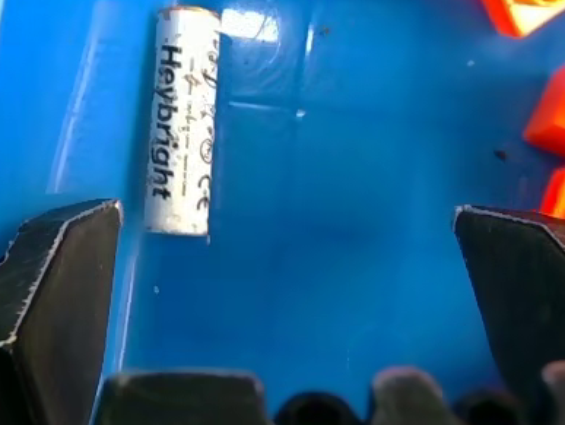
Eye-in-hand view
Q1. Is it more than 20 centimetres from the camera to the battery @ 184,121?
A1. no

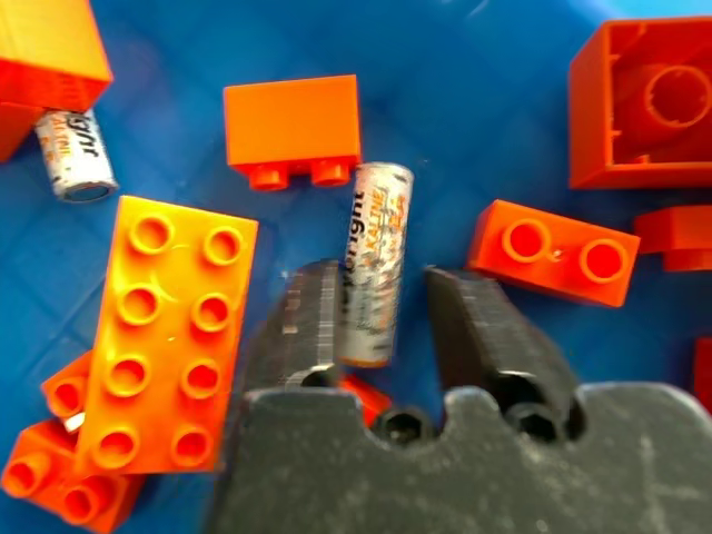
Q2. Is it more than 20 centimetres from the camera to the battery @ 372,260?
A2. no

